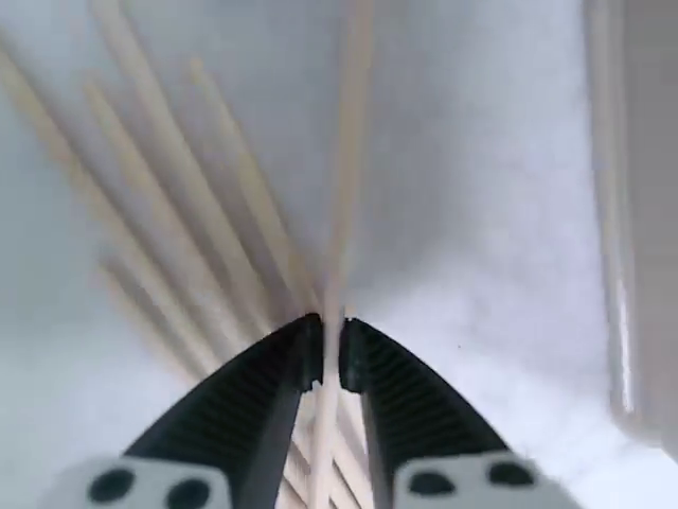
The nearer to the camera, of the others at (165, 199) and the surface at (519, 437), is the others at (165, 199).
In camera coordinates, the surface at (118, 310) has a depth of 13.9 cm.
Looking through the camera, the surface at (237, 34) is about 11.3 cm away.
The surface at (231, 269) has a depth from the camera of 14.0 cm.
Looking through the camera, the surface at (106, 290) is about 13.6 cm away.
